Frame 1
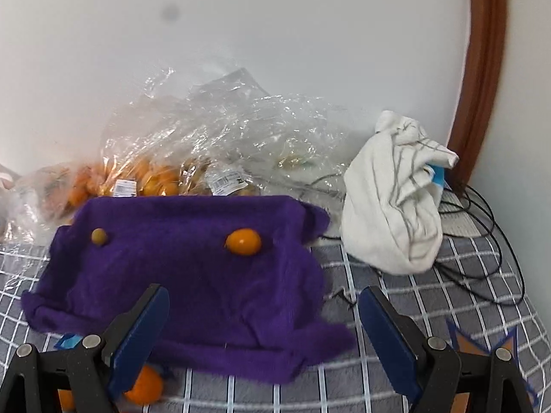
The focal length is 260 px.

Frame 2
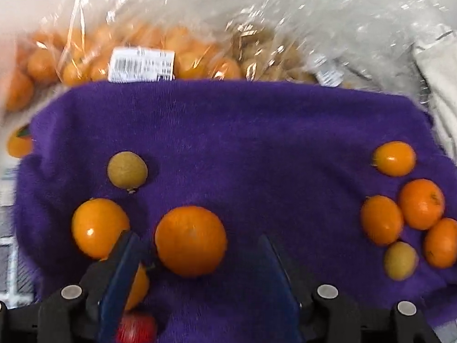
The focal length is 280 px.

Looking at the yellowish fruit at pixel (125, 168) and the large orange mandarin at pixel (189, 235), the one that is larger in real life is the large orange mandarin.
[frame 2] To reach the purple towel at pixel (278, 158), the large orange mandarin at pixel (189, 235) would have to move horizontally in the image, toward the right.
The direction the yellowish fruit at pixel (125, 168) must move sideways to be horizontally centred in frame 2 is right.
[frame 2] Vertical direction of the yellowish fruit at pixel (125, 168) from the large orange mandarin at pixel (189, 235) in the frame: up
